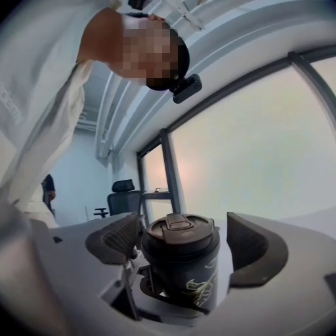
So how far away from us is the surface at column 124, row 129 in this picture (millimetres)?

It's roughly 1571 mm from the lens.

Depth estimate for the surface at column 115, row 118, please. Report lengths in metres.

Its depth is about 1.306 m.

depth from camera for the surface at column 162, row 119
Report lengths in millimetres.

It's about 1233 mm away.

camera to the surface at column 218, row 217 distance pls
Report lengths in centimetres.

78.5 cm, roughly.

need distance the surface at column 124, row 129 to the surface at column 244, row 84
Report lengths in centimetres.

Straight line: 174.6 cm.

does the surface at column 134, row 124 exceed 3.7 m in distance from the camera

nope

